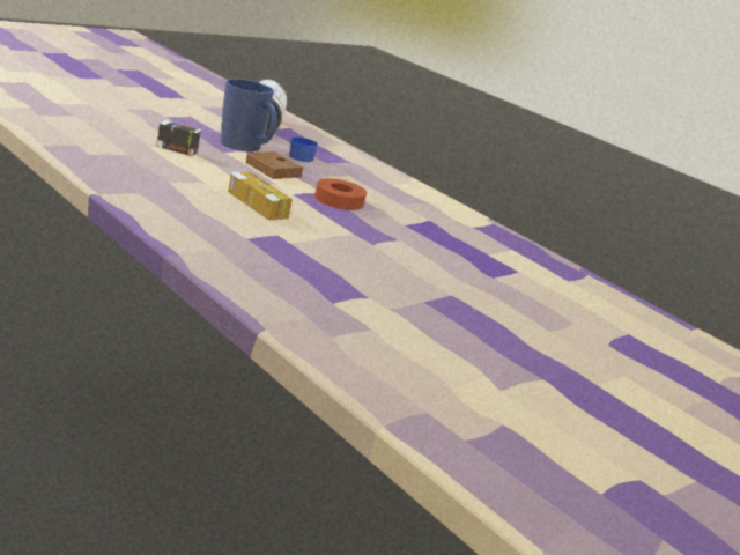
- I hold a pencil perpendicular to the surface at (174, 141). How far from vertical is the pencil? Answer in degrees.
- 90°
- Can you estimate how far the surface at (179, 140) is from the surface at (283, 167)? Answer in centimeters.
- 15.0 centimetres
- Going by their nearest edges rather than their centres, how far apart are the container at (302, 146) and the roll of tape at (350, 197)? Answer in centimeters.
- 11.8 centimetres
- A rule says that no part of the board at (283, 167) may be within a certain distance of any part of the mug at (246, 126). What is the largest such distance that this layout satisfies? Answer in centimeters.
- 1.8 centimetres
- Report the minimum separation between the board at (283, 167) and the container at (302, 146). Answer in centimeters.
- 4.0 centimetres
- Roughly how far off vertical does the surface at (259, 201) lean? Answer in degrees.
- 0°
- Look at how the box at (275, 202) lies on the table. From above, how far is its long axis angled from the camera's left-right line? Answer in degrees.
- 49°
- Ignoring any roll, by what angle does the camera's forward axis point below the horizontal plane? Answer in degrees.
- 23°
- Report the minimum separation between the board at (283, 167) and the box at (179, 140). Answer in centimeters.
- 6.8 centimetres
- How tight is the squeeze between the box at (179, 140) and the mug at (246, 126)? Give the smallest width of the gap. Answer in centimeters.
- 6.4 centimetres
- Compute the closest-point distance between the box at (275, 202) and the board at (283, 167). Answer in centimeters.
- 7.4 centimetres
